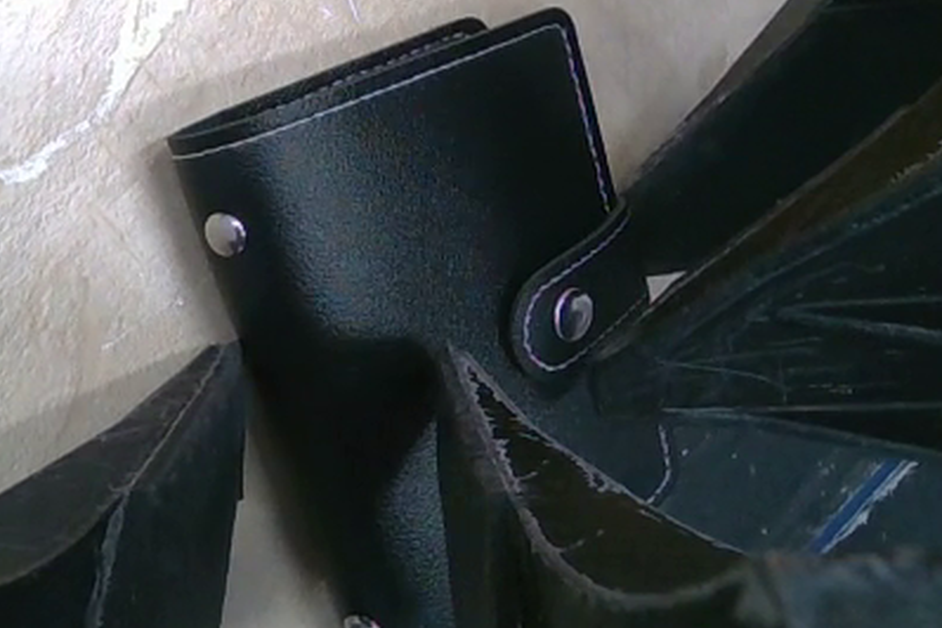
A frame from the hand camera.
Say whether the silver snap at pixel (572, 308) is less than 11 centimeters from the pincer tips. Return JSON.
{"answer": true}
